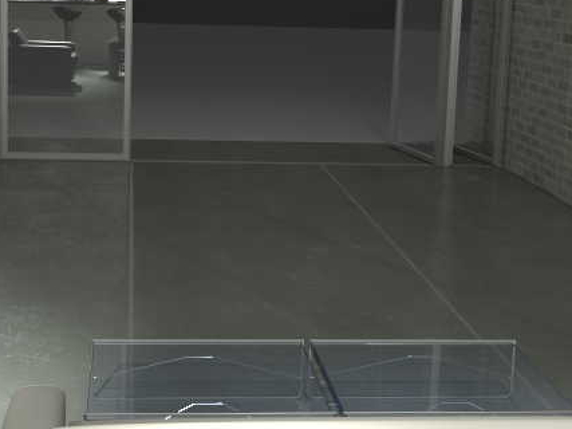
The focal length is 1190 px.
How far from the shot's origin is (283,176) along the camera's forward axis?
9604 millimetres

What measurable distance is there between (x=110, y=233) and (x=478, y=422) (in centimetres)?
498

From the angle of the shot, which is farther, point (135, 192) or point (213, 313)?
point (135, 192)

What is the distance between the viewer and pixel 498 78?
10.3 metres

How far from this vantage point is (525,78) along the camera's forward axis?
32.4 feet

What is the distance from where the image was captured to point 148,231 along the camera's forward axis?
296 inches

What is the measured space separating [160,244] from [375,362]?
297 cm

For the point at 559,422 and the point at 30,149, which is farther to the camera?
the point at 30,149

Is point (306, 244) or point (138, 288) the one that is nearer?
point (138, 288)

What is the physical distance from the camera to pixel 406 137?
1099 cm

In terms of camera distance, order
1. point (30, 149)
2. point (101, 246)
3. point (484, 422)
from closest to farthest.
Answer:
1. point (484, 422)
2. point (101, 246)
3. point (30, 149)

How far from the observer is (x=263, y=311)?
5.90 meters

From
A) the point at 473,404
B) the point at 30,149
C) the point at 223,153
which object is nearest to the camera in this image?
the point at 473,404

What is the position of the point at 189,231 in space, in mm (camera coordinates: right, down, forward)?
(-615, 105, 7556)

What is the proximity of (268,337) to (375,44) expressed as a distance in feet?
67.8

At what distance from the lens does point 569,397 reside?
16.1 feet

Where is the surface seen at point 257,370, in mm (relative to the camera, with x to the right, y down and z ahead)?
(-102, 558, 4287)

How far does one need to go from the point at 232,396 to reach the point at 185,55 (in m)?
17.5

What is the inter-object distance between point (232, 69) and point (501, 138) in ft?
29.6

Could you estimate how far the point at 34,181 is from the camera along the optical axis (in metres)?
8.98

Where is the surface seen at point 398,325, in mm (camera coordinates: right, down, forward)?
(540, 530, 5779)

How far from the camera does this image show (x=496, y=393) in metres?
4.17

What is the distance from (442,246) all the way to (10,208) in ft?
9.56
